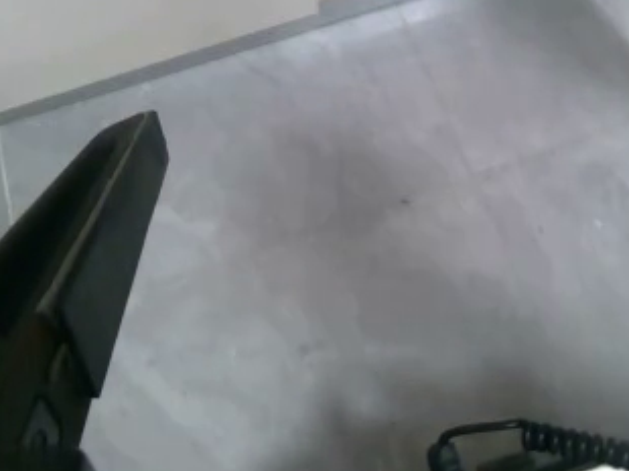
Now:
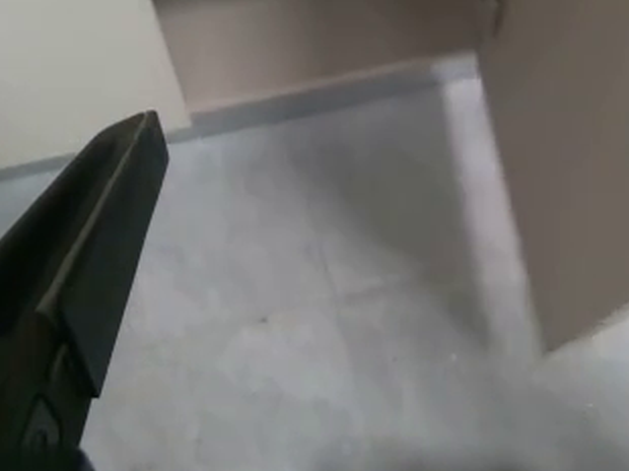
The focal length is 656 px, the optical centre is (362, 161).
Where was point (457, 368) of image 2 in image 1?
[602, 233]
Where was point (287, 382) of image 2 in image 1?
[438, 258]
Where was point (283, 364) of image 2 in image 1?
[431, 241]
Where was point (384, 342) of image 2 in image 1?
[527, 213]
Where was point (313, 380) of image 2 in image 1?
[463, 254]
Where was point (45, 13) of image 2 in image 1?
out of view
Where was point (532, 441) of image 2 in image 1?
out of view
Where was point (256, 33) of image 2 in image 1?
out of view
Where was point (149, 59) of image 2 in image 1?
out of view
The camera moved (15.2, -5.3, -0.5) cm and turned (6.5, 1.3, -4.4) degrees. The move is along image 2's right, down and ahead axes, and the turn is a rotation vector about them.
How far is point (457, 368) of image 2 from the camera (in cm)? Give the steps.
In image 1: (602, 233)
Lens distortion: small
Without the rotation = (602, 233) rotated by (-6.5, -1.3, 4.4) degrees = (581, 327)
Parallax in x = 581 - 457 = 124 px
Pixels from centre = 581 - 362 = 219 px
Depth = (focal length * move right - pixels from centre * move ahead) / parallax = (656 * 15.2 - 219 * (-0.5)) / 124 = (9971.2 - (-109.5)) / 124 = 10080.7 / 124 = 81.3 cm
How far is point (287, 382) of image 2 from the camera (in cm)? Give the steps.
In image 1: (438, 258)
Lens distortion: small
Without the rotation = (438, 258) rotated by (-6.5, -1.3, 4.4) degrees = (414, 340)
Parallax in x = 414 - 287 = 127 px
Pixels from centre = 414 - 362 = 52 px
Depth = (focal length * move right - pixels from centre * move ahead) / parallax = (656 * 15.2 - 52 * (-0.5)) / 127 = (9971.2 - (-26)) / 127 = 9997.2 / 127 = 78.7 cm
